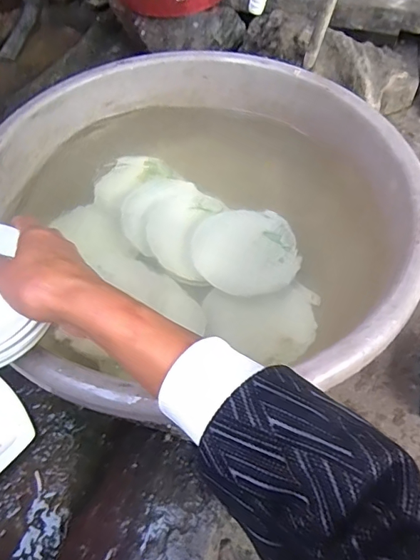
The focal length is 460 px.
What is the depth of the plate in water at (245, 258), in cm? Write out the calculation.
Edge pixels: (190, 259), (301, 259)
Physical span ≈ 15.9 cm
Apparent span = 301 - 190 = 111 px
Distance = focal length · physical span / apparent span = 460 · 15.9 / 111 = 65.9 cm
